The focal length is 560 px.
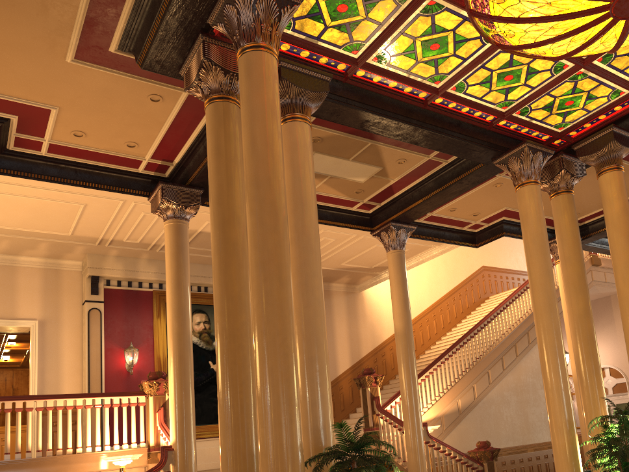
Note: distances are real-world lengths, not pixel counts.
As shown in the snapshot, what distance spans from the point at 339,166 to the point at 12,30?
184 inches

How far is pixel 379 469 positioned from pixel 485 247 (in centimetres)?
1642

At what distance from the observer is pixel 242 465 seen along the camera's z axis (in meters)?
4.76

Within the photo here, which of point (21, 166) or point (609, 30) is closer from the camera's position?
point (609, 30)

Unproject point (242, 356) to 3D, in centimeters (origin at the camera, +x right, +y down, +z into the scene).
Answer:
(-65, 110, 512)

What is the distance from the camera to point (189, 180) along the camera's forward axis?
890cm

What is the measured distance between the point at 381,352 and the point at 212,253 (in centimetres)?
1159

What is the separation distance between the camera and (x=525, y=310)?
1532 centimetres

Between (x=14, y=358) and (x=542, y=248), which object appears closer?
(x=542, y=248)

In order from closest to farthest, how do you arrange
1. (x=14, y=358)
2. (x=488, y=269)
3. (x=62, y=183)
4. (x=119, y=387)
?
(x=62, y=183) → (x=119, y=387) → (x=14, y=358) → (x=488, y=269)

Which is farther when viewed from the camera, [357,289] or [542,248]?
[357,289]

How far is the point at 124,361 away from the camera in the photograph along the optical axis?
12424 mm

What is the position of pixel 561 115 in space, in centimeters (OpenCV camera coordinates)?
(352, -172, 831)

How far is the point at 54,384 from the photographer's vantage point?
11.8 metres

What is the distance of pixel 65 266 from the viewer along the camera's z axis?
12783mm

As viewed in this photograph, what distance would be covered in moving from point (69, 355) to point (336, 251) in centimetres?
627

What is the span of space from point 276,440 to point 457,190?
6.64 metres

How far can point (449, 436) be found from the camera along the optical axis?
11.8 meters

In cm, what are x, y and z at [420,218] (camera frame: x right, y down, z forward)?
(215, -36, 1167)

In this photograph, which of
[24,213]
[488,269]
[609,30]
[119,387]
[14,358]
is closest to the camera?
[609,30]

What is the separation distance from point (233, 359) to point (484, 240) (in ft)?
29.0

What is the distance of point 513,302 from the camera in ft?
46.7

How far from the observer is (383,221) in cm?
1107
